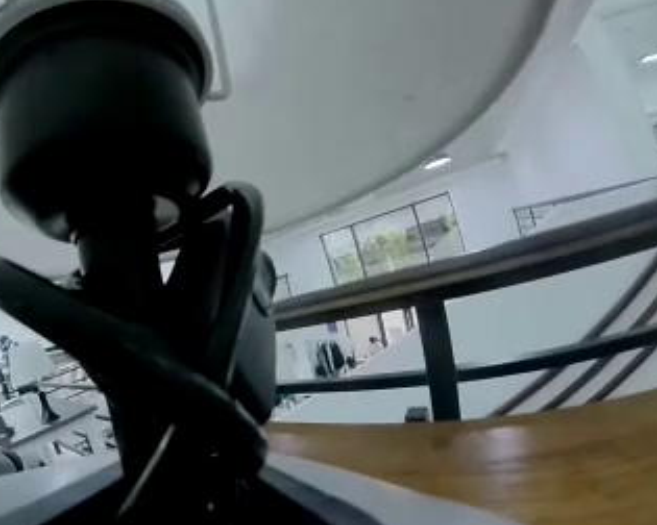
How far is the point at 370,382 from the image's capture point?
76.9 centimetres

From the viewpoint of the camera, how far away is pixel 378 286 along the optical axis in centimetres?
72.5

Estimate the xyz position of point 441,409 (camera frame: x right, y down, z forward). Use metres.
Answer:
(0.265, 0.311, 0.688)

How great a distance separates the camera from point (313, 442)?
61.8cm

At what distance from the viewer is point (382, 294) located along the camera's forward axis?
2.353 ft

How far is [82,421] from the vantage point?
3.240ft

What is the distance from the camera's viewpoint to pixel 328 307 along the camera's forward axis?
76.4cm

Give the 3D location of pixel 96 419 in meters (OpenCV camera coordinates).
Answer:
(-1.024, 0.741, 1.065)

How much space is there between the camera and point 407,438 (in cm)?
57.6

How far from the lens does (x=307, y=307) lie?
78.6cm

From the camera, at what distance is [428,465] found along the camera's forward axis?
483 mm
